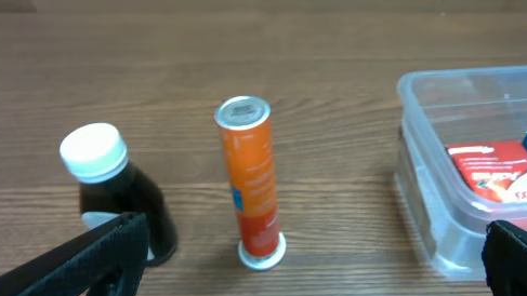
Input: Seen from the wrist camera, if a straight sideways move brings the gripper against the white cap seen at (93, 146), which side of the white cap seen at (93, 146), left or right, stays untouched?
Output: left
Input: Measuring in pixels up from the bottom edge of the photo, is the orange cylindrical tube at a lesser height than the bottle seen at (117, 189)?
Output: no
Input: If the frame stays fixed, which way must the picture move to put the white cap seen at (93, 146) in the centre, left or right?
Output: right
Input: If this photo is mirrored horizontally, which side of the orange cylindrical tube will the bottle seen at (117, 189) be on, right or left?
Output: right
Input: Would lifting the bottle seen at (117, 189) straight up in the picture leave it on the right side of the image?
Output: no
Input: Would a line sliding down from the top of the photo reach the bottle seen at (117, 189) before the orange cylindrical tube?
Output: no
